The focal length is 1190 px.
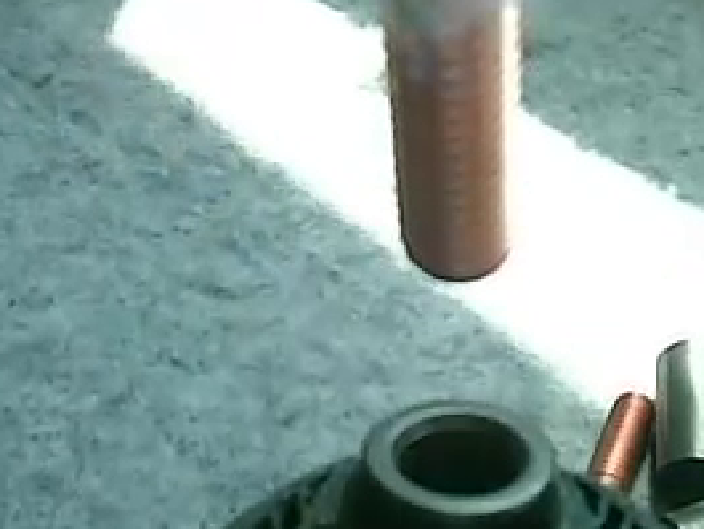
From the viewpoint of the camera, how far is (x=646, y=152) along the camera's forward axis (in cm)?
32.9

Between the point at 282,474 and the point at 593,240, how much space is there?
4.07 inches

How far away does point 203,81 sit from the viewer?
357 millimetres

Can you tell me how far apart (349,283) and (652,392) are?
0.078m

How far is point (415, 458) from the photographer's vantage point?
0.393ft

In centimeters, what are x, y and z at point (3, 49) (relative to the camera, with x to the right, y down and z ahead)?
(-10.1, -6.3, 37.2)

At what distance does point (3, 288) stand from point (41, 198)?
3.3 cm

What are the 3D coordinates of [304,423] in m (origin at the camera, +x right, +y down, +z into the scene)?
(-0.010, 0.035, 0.263)

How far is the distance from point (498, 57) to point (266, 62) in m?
0.286

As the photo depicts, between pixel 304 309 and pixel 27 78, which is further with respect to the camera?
pixel 27 78

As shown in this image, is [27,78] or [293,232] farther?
[27,78]

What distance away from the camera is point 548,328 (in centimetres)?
28.1

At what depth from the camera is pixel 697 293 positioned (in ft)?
0.943

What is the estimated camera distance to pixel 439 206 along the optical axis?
0.091 meters

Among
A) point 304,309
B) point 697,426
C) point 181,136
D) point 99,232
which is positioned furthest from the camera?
point 181,136

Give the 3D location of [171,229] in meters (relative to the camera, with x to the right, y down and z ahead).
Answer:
(-0.045, -0.009, 0.311)

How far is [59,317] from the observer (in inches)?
11.42

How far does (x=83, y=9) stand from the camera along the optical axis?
0.387 metres

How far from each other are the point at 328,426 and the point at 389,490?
153 mm

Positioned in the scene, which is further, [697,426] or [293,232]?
[293,232]

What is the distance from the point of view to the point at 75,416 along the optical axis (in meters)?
0.268

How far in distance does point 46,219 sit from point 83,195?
0.47 inches

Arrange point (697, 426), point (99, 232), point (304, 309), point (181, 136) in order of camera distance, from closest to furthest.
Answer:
point (697, 426)
point (304, 309)
point (99, 232)
point (181, 136)
